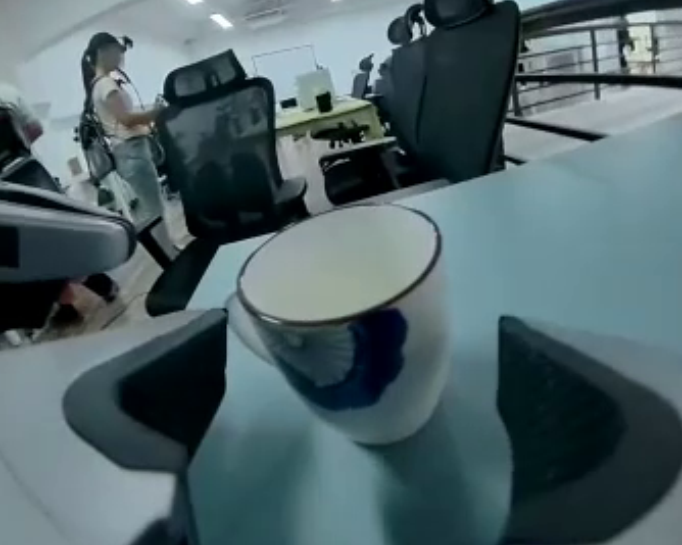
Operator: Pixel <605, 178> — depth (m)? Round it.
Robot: 0.26 metres
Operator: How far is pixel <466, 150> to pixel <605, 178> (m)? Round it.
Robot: 0.51 metres
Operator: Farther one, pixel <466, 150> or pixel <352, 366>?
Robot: pixel <466, 150>
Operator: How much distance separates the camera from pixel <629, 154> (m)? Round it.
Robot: 0.28 metres
